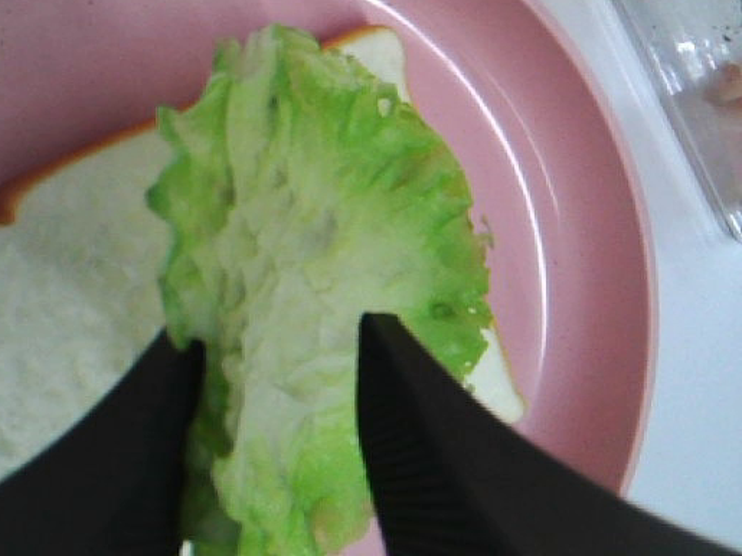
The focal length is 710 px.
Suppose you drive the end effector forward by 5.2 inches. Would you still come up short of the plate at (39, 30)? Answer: No.
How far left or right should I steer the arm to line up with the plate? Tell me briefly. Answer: My estimate is 2.0 inches left.
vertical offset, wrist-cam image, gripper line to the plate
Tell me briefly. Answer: 1.9 inches up in the wrist view.
